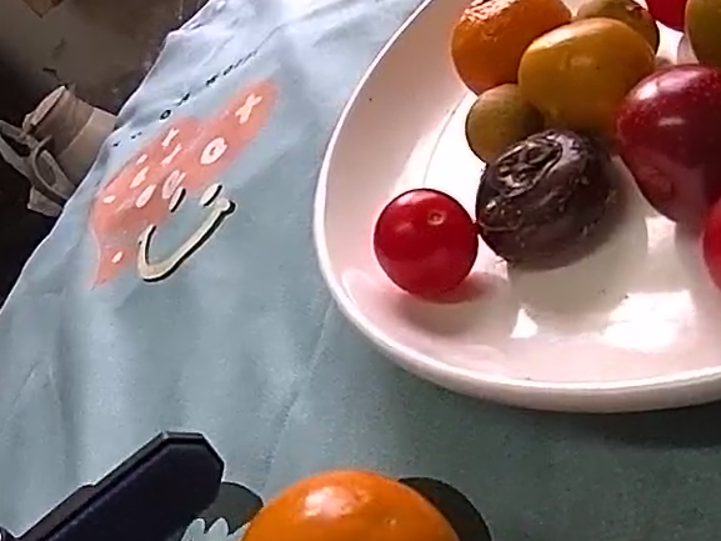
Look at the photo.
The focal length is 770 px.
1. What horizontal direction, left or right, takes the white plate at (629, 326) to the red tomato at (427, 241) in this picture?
Left.
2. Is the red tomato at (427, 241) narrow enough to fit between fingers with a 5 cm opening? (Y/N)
Y.
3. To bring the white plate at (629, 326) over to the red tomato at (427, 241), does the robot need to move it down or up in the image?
Up.
